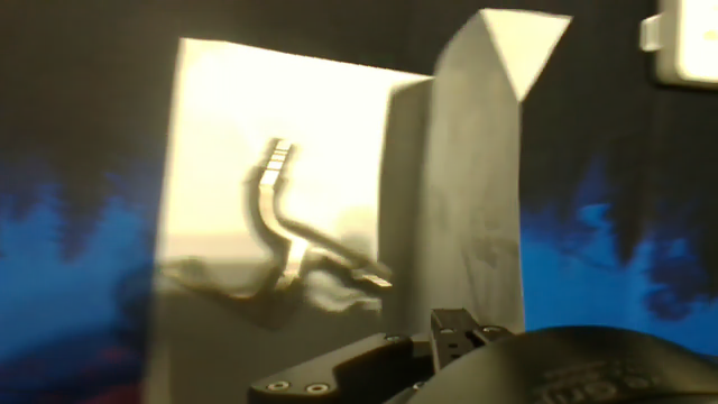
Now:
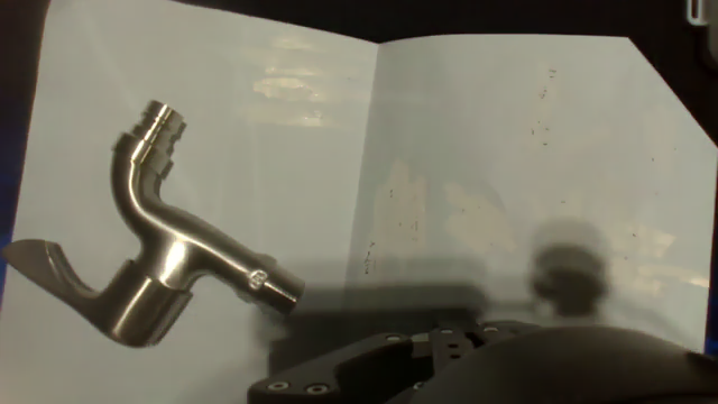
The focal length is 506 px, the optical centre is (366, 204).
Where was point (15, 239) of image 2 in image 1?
[170, 254]
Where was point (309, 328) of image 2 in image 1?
[393, 303]
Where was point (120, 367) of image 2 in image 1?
[259, 348]
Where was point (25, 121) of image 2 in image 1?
[167, 159]
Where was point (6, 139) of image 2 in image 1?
[153, 175]
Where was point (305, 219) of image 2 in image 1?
[386, 220]
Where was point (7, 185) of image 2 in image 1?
[157, 213]
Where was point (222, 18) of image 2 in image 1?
[314, 64]
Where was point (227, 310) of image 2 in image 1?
[334, 295]
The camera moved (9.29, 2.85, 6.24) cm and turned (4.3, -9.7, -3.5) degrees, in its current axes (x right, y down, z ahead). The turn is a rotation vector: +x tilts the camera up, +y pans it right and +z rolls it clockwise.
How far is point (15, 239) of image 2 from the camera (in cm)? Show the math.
Same point in image 1: (170, 254)
Lens distortion: small
With the camera's turn undone = (170, 254) rotated by (-4.3, 9.7, 3.5) degrees = (258, 280)
Parallax in x = 258 - 15 = 243 px
Pixels from centre = 258 - 366 = -108 px
Depth = (focal length · move right - pixels from centre · move ahead) / parallax = (506 · 9.29 - (-108) · 6.24) / 243 = (4700.74 - (-673.92)) / 243 = 5374.66 / 243 = 22.1 cm
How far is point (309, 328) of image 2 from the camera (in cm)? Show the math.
Same point in image 1: (393, 303)
Lens distortion: small
With the camera's turn undone = (393, 303) rotated by (-4.3, 9.7, 3.5) degrees = (474, 350)
Parallax in x = 474 - 309 = 165 px
Pixels from centre = 474 - 366 = 108 px
Depth = (focal length · move right - pixels from centre · move ahead) / parallax = (506 · 9.29 - 108 · 6.24) / 165 = (4700.74 - 673.92) / 165 = 4026.82 / 165 = 24.4 cm
